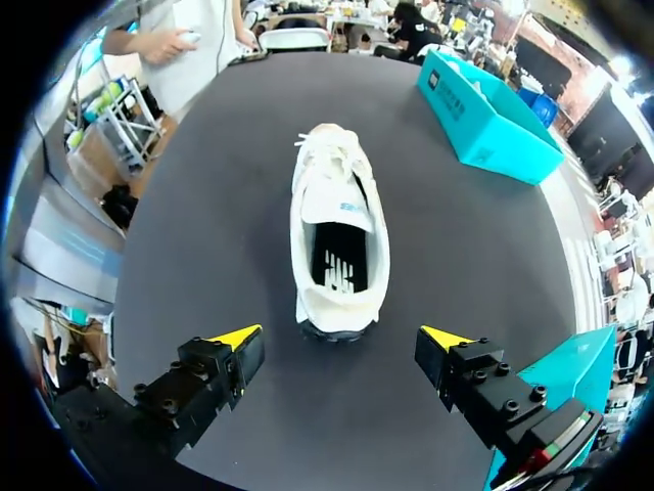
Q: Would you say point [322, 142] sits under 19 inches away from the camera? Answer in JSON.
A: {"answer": true}
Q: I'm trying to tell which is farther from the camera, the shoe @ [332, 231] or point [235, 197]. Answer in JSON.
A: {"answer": "point [235, 197]"}
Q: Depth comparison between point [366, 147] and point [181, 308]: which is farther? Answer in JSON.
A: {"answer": "point [366, 147]"}
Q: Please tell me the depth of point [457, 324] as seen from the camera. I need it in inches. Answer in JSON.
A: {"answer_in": 9.9}
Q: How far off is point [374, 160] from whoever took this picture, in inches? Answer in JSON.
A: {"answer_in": 13.2}
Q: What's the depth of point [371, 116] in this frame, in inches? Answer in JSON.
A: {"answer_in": 15.1}
